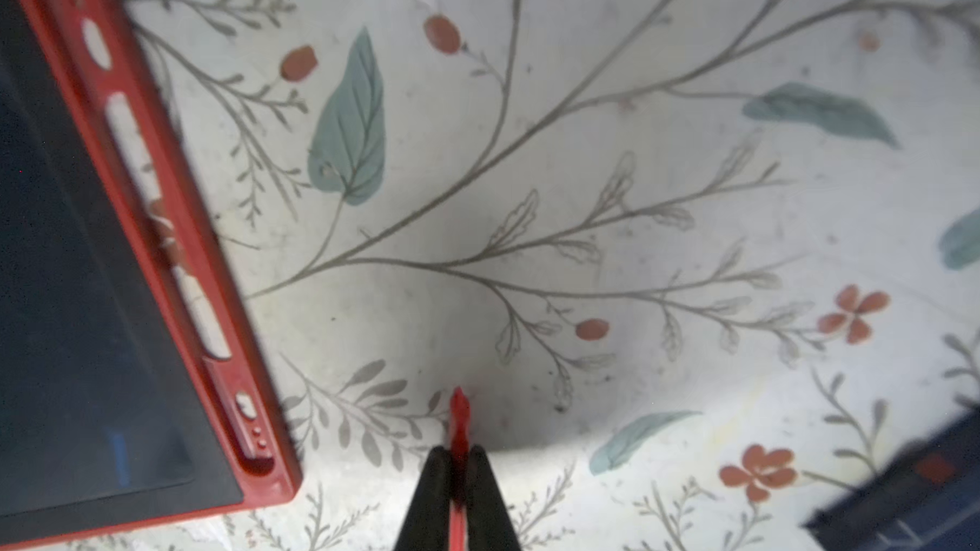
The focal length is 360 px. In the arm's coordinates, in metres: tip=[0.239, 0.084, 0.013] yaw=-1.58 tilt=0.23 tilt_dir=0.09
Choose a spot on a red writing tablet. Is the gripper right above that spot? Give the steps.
Red writing tablet: at (43, 279)
Where the gripper would land: (464, 449)
Offset right in the picture ≈ -0.103 m
Offset up in the picture ≈ 0.045 m
Picture right, in the arm's axes = (cos(yaw), sin(yaw)) = (cos(-1.58), sin(-1.58)) = (-0.009, -1.000)
Picture up, in the arm's axes = (-sin(yaw), cos(yaw)) = (1.000, -0.009)
Move = offset right × picture right + offset up × picture up = -0.103 × (-0.009, -1.000) + 0.045 × (1.000, -0.009) = (0.046, 0.103) m
New position = tip + move = (0.239, 0.084) + (0.046, 0.103) = (0.285, 0.187) m
Distance to move = √(0.046² + 0.103²) = 0.113 m
Lined up (within 0.02 m)? 0.113 ≥ 0.02, so no
